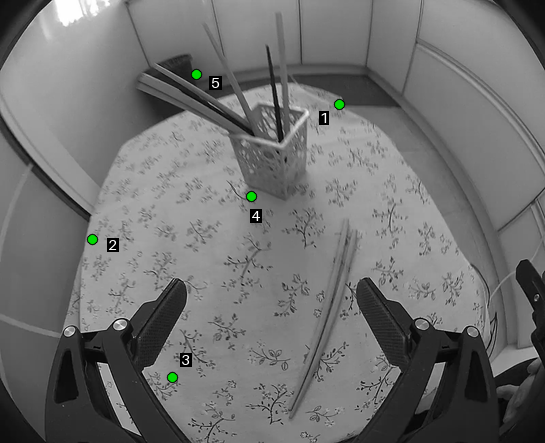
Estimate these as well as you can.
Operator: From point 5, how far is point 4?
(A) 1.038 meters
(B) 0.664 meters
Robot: A
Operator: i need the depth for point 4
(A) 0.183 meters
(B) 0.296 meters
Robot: B
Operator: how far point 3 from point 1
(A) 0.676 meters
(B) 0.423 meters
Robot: A
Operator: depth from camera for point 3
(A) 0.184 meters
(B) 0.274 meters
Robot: A
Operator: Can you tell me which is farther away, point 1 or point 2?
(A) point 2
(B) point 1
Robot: B
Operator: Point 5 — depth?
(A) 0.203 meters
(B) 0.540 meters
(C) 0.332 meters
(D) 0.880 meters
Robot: D
